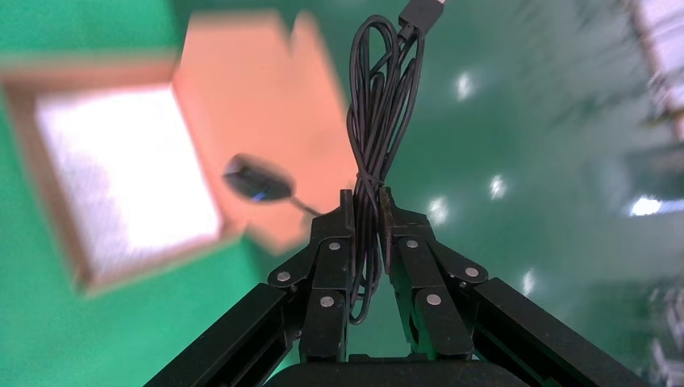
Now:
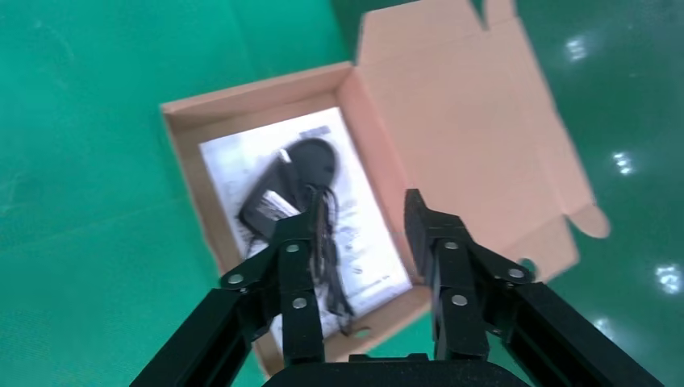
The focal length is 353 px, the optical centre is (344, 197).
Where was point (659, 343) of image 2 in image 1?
hidden
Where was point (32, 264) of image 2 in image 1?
out of view
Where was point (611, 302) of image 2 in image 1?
hidden
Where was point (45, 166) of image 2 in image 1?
out of view
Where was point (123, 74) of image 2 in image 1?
out of view
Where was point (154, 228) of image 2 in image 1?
out of view
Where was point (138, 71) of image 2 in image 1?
out of view
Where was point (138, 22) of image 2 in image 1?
out of view
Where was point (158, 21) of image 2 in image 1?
out of view
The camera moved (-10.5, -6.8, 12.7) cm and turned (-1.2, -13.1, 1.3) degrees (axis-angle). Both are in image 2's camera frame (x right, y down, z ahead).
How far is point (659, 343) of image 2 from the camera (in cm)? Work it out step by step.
Match in image 1: hidden, so can't triangulate
Depth by eye ≈ 49.4 cm
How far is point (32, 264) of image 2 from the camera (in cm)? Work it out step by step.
Match in image 1: out of view, so can't triangulate
Depth by eye ≈ 25.7 cm
